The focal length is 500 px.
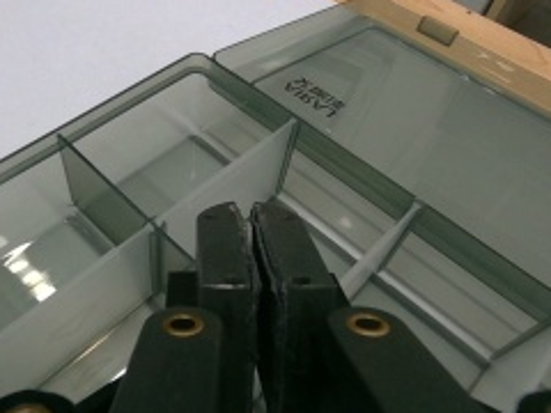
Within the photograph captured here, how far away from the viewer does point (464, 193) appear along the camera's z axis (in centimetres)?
21.9

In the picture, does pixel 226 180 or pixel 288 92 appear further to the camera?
pixel 288 92

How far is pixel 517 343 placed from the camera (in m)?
0.159

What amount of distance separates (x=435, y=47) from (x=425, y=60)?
0.013 metres

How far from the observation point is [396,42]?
27.3cm

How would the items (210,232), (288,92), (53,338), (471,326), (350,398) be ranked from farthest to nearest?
1. (288,92)
2. (471,326)
3. (53,338)
4. (210,232)
5. (350,398)

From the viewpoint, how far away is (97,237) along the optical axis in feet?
0.580

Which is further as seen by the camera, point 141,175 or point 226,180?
point 141,175

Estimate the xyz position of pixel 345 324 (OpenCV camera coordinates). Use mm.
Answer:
(9, 16, 71)

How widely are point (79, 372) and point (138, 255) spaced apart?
4.4 cm

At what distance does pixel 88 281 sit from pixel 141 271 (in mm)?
23

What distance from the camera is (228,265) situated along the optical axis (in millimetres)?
82

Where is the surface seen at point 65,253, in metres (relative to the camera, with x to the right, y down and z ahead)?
(-0.076, 0.017, 0.171)

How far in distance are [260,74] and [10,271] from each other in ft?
0.432

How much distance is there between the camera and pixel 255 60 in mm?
226

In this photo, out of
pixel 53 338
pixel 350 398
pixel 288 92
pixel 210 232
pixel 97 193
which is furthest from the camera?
pixel 288 92

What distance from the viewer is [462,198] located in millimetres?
217

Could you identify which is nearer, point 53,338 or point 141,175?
point 53,338

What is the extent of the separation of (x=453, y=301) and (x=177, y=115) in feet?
0.409

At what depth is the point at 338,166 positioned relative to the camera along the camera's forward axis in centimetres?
17.4

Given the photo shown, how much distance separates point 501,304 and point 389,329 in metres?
0.132

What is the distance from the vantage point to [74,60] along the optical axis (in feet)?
0.773

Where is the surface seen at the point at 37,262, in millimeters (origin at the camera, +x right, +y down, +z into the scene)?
(-84, 20, 167)
